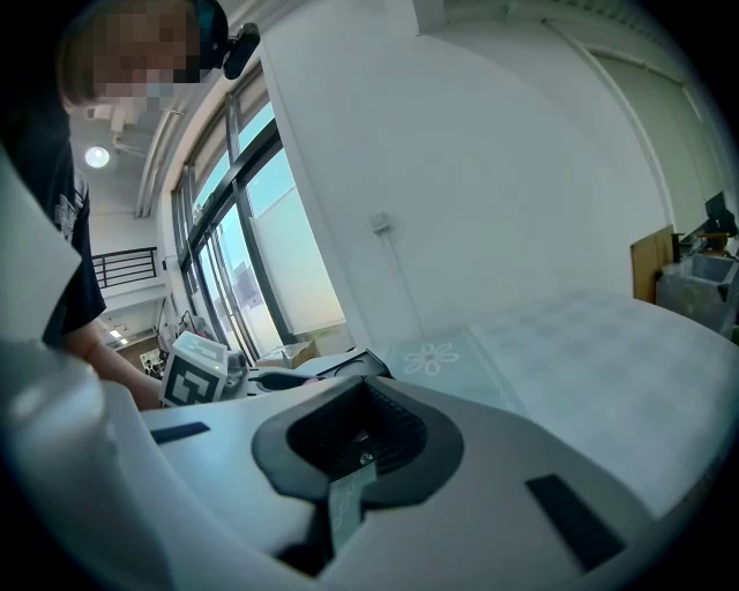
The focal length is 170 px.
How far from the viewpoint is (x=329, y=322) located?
144.6cm

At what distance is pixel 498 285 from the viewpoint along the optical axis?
0.668 m

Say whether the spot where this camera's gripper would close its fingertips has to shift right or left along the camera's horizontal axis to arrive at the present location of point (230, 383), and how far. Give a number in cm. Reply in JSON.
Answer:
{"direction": "left", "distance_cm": 14.7}

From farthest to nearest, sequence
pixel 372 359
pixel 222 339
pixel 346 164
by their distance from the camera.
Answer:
1. pixel 222 339
2. pixel 346 164
3. pixel 372 359

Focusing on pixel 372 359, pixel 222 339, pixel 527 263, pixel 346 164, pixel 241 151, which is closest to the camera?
pixel 372 359

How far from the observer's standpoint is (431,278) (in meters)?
0.771

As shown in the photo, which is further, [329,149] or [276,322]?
[276,322]

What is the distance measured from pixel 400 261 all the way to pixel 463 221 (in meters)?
0.336

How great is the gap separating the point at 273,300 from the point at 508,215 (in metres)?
1.855

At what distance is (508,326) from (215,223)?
287.7 centimetres

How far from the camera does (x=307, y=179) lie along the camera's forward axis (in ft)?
2.809

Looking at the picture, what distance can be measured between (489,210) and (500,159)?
0.823 ft

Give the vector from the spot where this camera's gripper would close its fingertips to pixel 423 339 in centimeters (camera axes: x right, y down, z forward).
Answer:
(18.9, 10.4, 45.9)

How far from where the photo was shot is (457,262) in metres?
0.714

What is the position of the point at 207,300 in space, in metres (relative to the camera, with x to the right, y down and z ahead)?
(-2.425, 0.107, 2.060)

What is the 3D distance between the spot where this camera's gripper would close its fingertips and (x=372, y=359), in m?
0.329

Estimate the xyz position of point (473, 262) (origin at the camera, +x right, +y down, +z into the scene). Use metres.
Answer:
(0.455, -0.135, 0.688)

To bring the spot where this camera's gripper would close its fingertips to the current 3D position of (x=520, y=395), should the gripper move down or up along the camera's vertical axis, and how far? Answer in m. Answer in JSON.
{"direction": "down", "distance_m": 0.113}

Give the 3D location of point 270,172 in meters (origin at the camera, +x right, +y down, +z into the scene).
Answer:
(-0.938, -1.155, 1.338)

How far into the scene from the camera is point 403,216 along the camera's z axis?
0.754 m

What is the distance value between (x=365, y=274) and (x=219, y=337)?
2.634 meters

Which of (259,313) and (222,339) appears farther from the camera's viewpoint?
(222,339)

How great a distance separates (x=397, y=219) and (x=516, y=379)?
0.735m

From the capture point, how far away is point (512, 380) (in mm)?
244

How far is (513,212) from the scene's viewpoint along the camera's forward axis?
1.905 feet

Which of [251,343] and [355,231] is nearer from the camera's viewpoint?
[355,231]

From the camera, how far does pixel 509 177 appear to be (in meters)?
0.548
